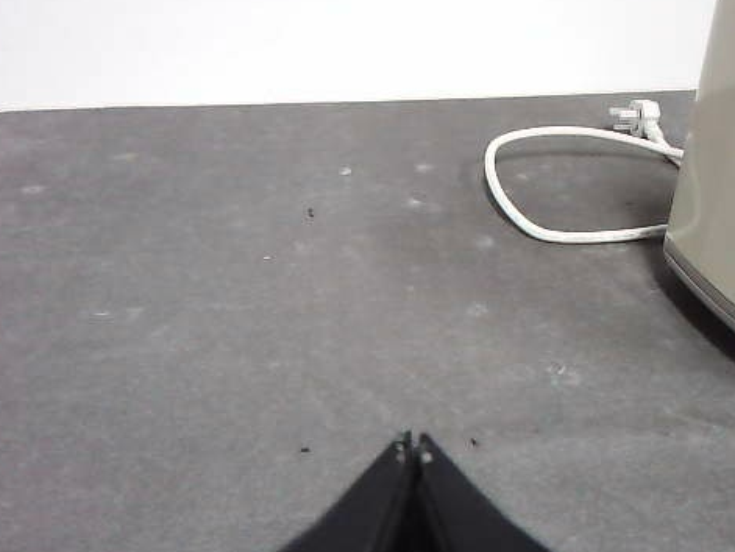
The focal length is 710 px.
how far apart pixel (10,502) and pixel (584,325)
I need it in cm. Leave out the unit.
28.9
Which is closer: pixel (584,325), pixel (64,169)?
pixel (584,325)
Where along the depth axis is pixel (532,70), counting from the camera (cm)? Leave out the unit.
78.6
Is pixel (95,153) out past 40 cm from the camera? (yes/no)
Yes
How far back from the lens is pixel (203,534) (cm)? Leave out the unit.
27.3
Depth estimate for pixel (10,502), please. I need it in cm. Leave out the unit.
29.2
